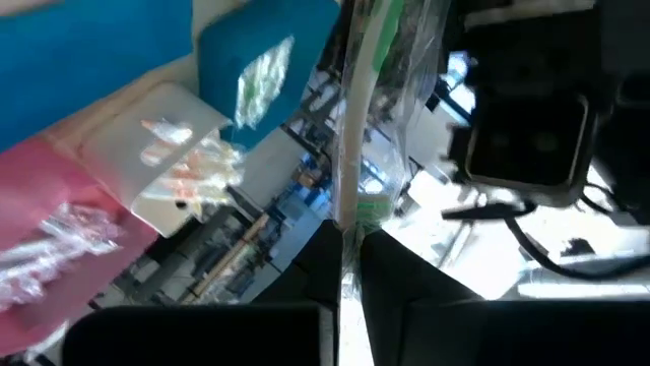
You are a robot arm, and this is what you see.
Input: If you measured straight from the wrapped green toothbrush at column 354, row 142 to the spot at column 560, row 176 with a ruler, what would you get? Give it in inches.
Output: They're about 4.0 in apart.
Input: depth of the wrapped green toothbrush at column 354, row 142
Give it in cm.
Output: Maybe 9.9 cm.
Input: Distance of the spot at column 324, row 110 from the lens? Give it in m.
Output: Maybe 3.629 m.
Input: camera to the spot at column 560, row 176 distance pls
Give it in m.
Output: Maybe 0.140 m.
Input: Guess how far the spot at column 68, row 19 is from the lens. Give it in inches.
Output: I'd estimate 8.6 in.
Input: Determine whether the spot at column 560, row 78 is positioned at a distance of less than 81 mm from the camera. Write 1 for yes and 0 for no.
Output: 0
